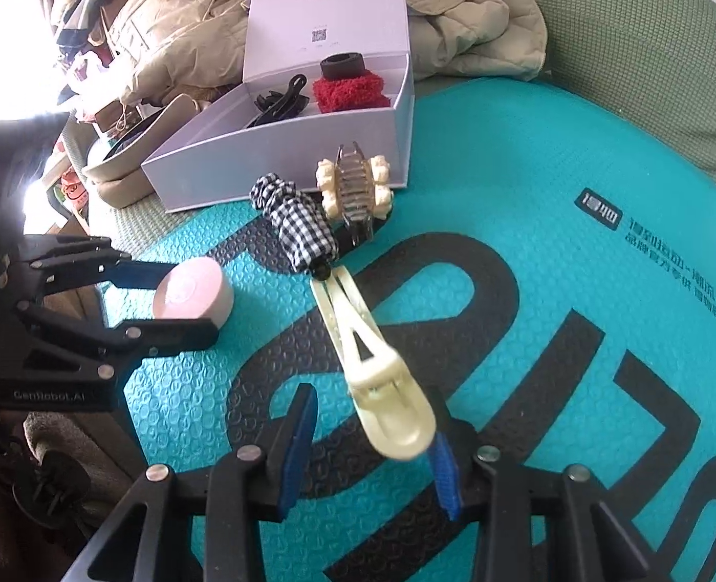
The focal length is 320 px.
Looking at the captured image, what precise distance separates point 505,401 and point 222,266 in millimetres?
186

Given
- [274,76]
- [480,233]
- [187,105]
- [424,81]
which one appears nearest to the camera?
[480,233]

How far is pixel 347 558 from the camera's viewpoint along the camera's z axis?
92 mm

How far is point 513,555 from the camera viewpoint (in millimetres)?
37

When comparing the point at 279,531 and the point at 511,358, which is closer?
the point at 279,531

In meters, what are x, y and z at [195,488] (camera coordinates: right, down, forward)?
(-0.043, 0.051, 0.062)

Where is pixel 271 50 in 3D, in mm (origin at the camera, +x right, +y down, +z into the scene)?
(-118, -327, 323)

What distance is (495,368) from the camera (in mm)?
132

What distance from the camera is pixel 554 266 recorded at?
0.159 metres

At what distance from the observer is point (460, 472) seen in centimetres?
6.6

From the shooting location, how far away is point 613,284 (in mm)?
145

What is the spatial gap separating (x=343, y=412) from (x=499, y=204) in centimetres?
16.7

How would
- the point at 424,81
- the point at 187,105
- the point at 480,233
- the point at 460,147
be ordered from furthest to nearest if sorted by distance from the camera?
the point at 424,81 → the point at 187,105 → the point at 460,147 → the point at 480,233

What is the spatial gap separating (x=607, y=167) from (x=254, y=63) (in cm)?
44.3

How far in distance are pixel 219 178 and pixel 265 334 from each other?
144 millimetres

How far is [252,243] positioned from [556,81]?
565 millimetres

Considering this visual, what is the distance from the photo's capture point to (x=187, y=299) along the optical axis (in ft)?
0.521

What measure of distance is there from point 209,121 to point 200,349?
0.930ft

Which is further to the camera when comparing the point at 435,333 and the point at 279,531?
the point at 435,333

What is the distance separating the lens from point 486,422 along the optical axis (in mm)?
118

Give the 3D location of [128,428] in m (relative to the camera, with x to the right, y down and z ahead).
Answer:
(-0.137, 0.078, 0.136)

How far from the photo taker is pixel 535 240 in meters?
0.173

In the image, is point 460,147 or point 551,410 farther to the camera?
point 460,147
